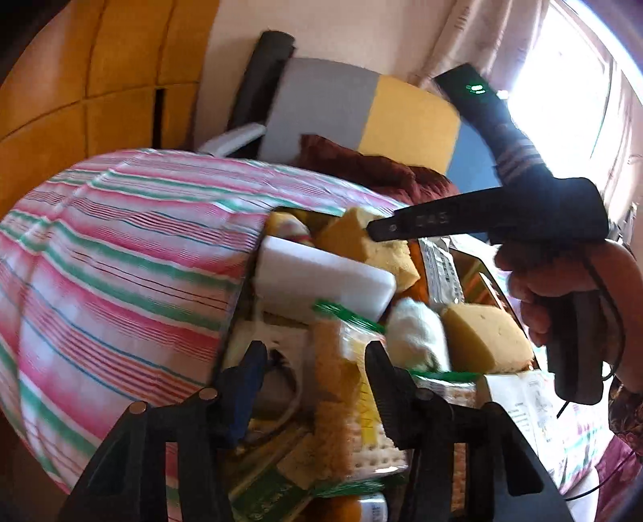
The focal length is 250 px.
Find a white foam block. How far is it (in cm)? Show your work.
Position in the image: (322, 277)
Opposite edges: (257, 270), (386, 307)
Span in pixels = √((386 − 257)² + (307 − 270)²) = 134 px
Real span ≈ 9.1 cm
Distance from the camera = focal length × real span ÷ span in pixels = 250 × 9.1 ÷ 134 = 17.0 cm
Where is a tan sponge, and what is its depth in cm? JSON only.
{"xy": [350, 237], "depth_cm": 18.8}
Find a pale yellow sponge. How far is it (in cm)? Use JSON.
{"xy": [486, 337], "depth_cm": 15.2}
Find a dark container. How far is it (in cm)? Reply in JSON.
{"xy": [493, 284], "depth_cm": 23.1}
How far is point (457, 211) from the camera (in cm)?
9.0
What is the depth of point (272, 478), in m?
0.082
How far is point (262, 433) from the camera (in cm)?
9.7
